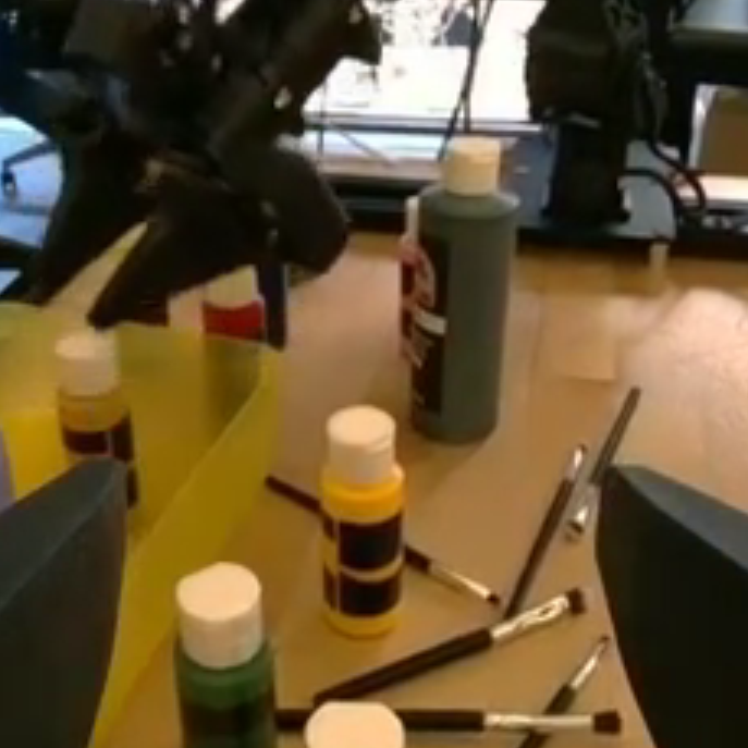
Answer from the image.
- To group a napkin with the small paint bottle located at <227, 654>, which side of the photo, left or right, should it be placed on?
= left
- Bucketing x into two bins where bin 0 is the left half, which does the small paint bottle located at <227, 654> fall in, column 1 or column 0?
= column 0
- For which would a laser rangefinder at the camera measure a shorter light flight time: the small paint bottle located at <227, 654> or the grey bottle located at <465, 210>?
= the small paint bottle
